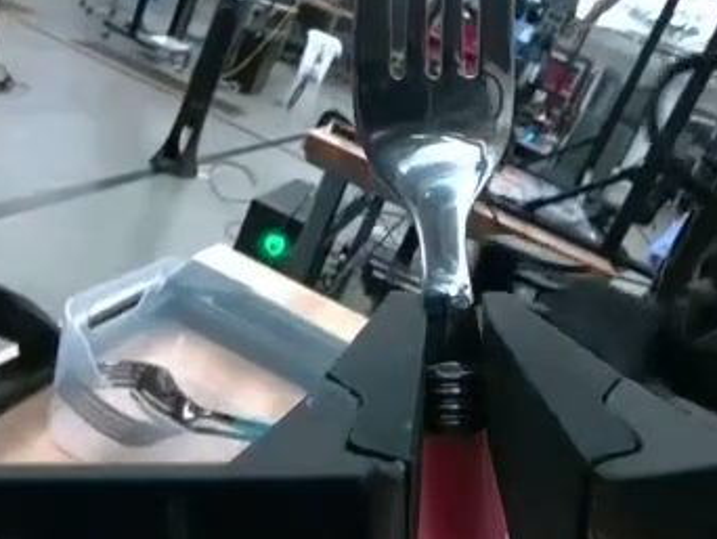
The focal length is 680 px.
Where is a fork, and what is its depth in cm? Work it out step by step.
Pixel: (435, 116)
Opposite edges: (355, 81), (514, 81)
Size in pixels = 514 - 355 = 159 px
Real size: about 2.9 cm
Depth = focal length * real size / size in pixels = 680 * 2.9 / 159 = 12.4 cm
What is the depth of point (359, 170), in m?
1.579
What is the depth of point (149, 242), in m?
2.737
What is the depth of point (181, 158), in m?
3.506
